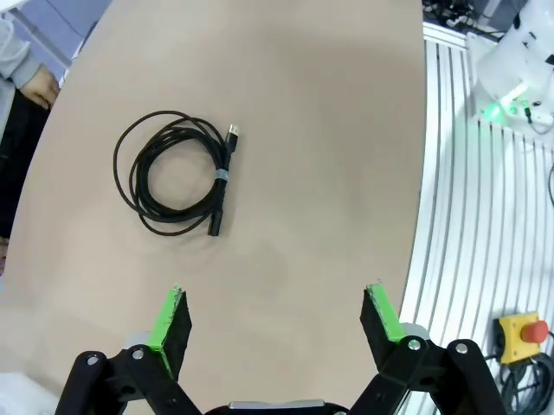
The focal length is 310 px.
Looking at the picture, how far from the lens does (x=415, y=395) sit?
0.43m

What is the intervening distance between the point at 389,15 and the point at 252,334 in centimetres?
49.9

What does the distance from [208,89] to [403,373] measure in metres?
0.41

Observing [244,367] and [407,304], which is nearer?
[244,367]

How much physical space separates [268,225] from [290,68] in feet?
0.71

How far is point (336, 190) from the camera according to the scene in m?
0.36

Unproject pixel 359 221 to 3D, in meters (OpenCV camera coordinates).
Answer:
(0.096, 0.009, 0.349)

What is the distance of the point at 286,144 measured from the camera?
0.38 m

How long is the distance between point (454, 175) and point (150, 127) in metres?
0.50

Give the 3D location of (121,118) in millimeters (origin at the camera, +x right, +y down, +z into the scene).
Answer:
(-224, -140, 409)

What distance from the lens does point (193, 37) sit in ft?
1.40

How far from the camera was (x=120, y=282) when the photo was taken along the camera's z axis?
363mm

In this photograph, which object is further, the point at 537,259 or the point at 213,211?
the point at 537,259

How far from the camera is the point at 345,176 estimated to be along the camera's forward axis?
14.20 inches

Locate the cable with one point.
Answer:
[175, 171]

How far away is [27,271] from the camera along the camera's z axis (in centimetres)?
38.0

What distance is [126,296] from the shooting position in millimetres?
358

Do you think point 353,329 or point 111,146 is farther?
point 111,146
